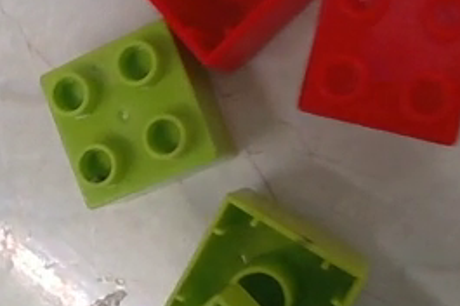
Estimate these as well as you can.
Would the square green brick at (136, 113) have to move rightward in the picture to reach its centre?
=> yes
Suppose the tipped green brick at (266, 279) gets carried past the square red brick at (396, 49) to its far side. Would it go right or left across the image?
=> right
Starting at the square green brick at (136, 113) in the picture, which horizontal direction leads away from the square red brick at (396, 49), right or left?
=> left
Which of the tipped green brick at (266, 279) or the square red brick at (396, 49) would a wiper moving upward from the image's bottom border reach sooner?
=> the tipped green brick
